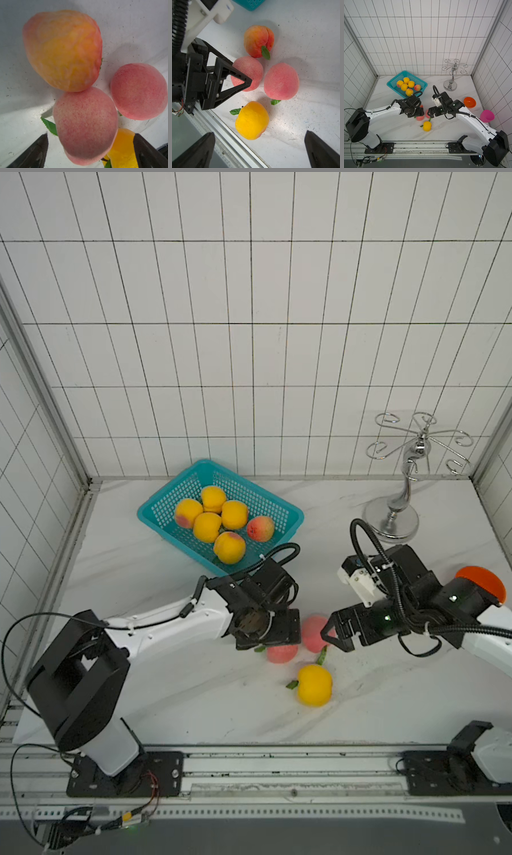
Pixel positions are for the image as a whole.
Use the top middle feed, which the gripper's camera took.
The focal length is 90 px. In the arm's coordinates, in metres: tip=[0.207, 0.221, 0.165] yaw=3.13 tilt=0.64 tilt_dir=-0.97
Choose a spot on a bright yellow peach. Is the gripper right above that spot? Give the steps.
Bright yellow peach: at (252, 122)
Spot straight below the gripper: (283, 109)
Error right in the picture ≈ -0.053 m
Error up in the picture ≈ -0.017 m
Picture right, in the arm's axes = (cos(yaw), sin(yaw)) = (cos(3.13), sin(3.13)) = (-1.000, 0.012)
Picture up, in the arm's axes = (-sin(yaw), cos(yaw)) = (-0.012, -1.000)
Move = error right * picture right + error up * picture up = -0.053 * (-1.000, 0.012) + (-0.017) * (-0.012, -1.000) = (0.053, 0.016) m
Target = tip + move = (0.207, 0.221) + (0.053, 0.016) = (0.260, 0.237) m
Distance to move = sqrt(0.053^2 + 0.016^2) = 0.055 m
Lined up (within 0.02 m)? 0.055 >= 0.02, so no
